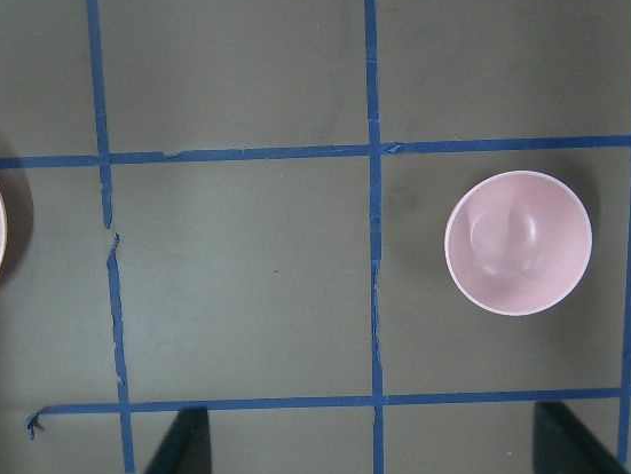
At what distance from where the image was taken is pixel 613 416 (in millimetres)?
501

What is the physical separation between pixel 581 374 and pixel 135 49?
1.642ft

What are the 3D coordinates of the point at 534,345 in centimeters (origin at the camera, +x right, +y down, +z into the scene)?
(20.4, 10.1, 49.3)

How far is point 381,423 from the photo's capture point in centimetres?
50.8

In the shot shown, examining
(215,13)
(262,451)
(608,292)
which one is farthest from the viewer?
(262,451)

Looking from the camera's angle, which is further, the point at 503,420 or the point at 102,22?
the point at 503,420

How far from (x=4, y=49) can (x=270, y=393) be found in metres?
0.388

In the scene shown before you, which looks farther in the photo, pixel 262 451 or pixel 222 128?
pixel 262 451

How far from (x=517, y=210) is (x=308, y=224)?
0.186m

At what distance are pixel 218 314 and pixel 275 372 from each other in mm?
77

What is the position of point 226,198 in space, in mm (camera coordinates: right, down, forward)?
(-80, -34, 478)

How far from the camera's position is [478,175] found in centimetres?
47.0

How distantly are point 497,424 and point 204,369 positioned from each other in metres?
0.282

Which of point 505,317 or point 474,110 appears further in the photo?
point 505,317

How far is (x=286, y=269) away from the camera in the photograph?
1.597ft

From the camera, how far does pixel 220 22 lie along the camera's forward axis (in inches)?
17.88

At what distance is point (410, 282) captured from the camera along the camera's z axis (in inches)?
19.15

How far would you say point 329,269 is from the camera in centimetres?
48.6

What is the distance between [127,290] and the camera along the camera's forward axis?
1.619 ft

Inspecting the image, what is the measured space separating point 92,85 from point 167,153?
8.7 cm

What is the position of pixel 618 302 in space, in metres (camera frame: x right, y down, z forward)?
(0.280, 0.061, 0.484)

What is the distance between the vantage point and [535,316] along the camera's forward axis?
1.604 feet

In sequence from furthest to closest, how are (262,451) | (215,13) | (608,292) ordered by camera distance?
(262,451) > (608,292) > (215,13)
